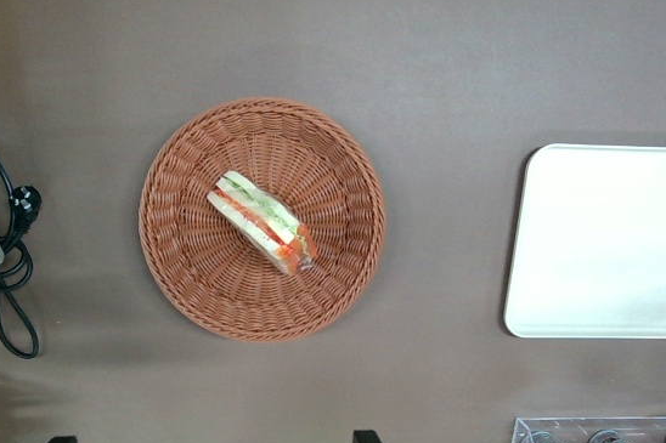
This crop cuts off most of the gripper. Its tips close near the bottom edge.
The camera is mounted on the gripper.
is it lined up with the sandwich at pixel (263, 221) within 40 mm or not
Nope
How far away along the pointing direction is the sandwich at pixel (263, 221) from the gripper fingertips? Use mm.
363 mm more.
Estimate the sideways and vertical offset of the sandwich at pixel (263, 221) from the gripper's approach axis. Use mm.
Go 5 mm left and 57 mm up.
